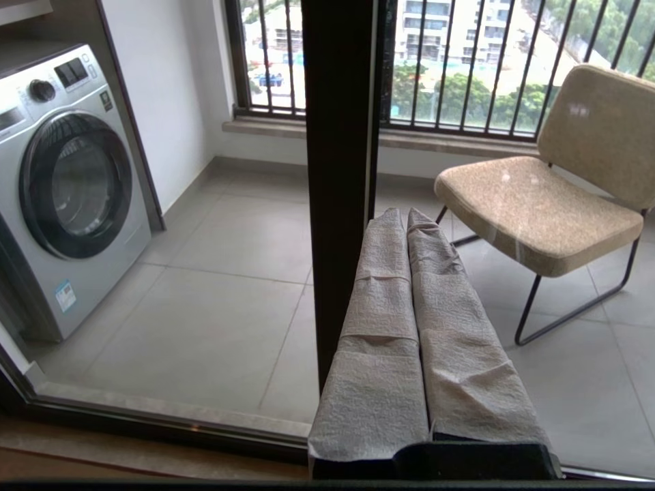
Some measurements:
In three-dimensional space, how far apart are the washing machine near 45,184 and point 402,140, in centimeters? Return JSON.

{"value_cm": 145.1}

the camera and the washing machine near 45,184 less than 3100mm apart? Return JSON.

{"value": true}

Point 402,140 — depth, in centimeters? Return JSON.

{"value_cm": 214.2}

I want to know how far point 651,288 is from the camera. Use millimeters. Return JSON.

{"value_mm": 1636}

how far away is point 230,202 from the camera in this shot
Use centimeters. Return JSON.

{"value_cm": 214.6}

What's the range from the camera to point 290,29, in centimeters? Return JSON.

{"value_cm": 205.1}

